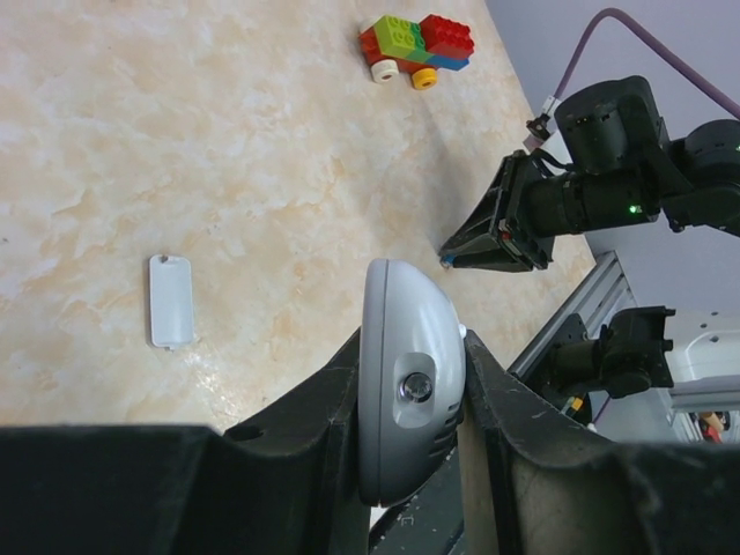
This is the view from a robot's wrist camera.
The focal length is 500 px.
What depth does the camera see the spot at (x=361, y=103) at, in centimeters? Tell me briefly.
50.6 cm.
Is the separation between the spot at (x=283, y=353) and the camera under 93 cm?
Yes.
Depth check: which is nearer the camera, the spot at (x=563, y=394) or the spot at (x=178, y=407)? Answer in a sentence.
The spot at (x=178, y=407) is closest.
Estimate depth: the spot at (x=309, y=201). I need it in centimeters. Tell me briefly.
Around 43.7 cm.
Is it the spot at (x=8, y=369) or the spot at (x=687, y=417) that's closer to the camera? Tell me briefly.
Should be the spot at (x=8, y=369).
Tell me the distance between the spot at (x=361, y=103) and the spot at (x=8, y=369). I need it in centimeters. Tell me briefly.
Around 36.6 cm, point to point.
